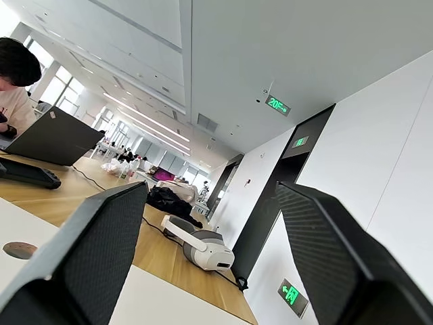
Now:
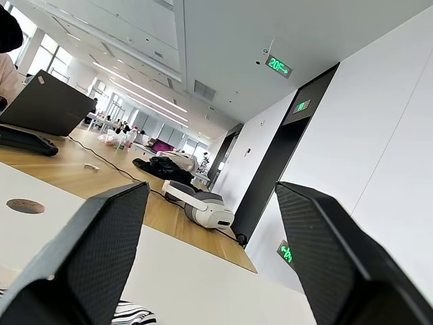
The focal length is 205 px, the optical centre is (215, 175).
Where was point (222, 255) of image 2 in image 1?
[220, 304]
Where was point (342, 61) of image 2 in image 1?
[338, 103]
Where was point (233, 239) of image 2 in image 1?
[233, 283]
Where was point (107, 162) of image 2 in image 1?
hidden
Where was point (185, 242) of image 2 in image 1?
[181, 288]
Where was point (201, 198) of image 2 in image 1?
[200, 236]
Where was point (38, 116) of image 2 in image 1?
[45, 147]
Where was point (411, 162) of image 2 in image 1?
[411, 203]
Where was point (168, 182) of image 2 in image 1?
[168, 217]
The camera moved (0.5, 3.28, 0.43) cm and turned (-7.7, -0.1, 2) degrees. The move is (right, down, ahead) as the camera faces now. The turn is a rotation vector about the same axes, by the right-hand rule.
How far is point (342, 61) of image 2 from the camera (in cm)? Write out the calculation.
Match in image 1: (338, 103)
Lens distortion: small
With the camera's turn undone = (338, 103) rotated by (7.7, 0.1, -2) degrees = (343, 66)
Disparity in y = 66 − 61 = 5 px, too small to triangulate
Estimated depth ≈ 206.6 cm
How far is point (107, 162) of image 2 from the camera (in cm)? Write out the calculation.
Match in image 1: hidden, so can't triangulate
Estimated depth ≈ 89.4 cm
